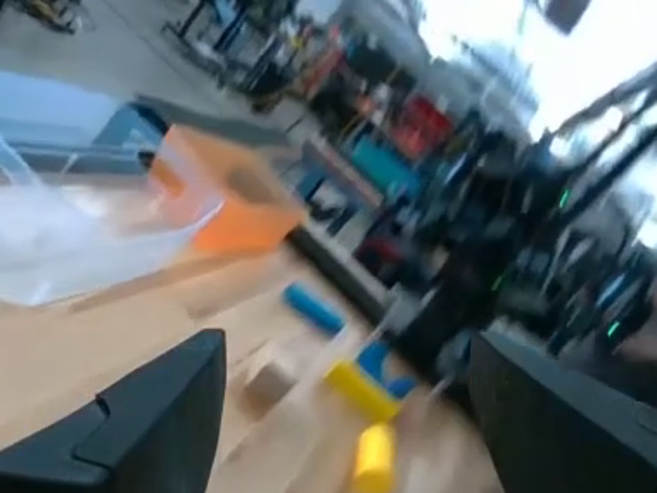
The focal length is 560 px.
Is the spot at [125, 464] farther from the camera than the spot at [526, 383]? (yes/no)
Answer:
no
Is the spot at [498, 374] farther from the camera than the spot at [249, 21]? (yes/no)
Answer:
no
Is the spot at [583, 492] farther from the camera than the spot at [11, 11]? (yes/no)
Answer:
no
